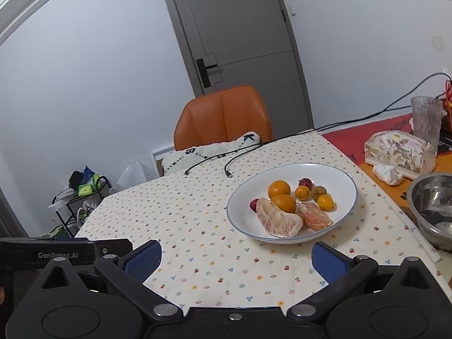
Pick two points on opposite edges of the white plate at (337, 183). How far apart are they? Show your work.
Physical size ~ 20.2 cm
Edges: (227, 215), (357, 192)
Size in pixels = sqrt((357 - 227)**2 + (215 - 192)**2) = 132 px
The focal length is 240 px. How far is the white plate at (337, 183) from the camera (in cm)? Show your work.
Depth = focal length * physical size / size in pixels = 240 * 20.2 / 132 = 36.7 cm
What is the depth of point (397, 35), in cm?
60.4
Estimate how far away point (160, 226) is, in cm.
46.1
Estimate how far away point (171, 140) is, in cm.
187.4
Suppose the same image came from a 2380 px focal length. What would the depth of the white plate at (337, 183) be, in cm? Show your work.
Depth = focal length * physical size / size in pixels = 2380 * 20.2 / 132 = 364.2 cm
